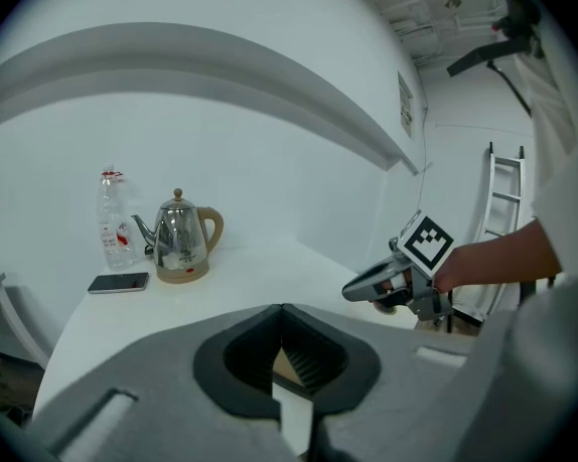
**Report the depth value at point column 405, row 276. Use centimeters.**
17.7 centimeters

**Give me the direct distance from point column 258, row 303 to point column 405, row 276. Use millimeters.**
305 millimeters

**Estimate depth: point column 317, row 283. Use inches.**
17.9 inches

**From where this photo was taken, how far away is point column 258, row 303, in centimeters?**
33.8 centimeters

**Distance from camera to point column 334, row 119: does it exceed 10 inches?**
Yes

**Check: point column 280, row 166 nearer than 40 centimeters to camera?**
No

